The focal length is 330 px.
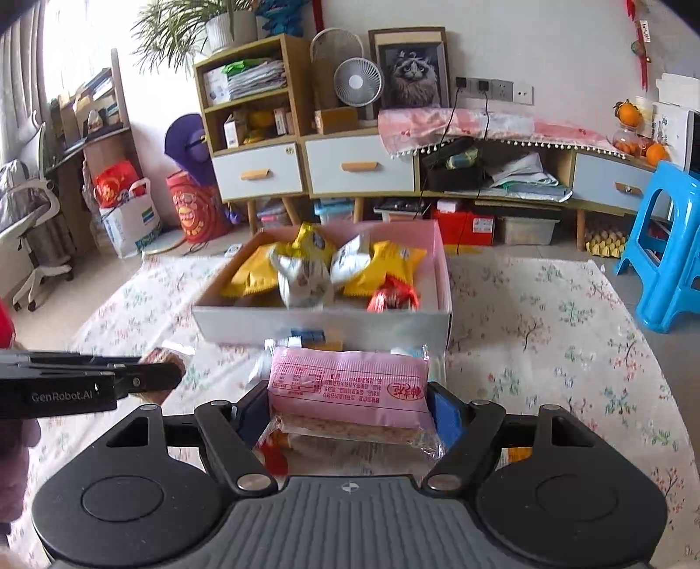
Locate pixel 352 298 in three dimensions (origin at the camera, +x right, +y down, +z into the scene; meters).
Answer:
(0.001, -0.011, 0.348)

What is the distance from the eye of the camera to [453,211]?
1043 millimetres

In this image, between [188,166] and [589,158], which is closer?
[589,158]

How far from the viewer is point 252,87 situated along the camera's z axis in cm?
88.8

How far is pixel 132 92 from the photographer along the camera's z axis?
3.896ft

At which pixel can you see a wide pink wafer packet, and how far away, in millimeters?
(348, 387), 122 millimeters

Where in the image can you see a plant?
(184, 26)

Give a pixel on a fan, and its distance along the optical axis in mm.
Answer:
(358, 82), 928 mm

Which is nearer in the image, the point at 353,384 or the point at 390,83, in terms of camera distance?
the point at 353,384

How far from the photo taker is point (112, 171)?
122.1 centimetres

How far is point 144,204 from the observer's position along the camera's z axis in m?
1.40

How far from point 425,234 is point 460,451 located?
379 millimetres

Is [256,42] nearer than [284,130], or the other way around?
[256,42]

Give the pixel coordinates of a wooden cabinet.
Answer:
(262, 131)

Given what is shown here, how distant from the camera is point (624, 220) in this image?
36.80 inches

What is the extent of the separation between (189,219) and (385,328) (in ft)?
4.57

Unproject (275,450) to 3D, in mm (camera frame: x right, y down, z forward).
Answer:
(-53, 98, 206)

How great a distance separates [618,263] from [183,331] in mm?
1300

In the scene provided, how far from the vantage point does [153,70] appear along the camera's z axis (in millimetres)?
1084

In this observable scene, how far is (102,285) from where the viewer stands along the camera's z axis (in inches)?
50.59

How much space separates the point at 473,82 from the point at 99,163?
190.0 centimetres
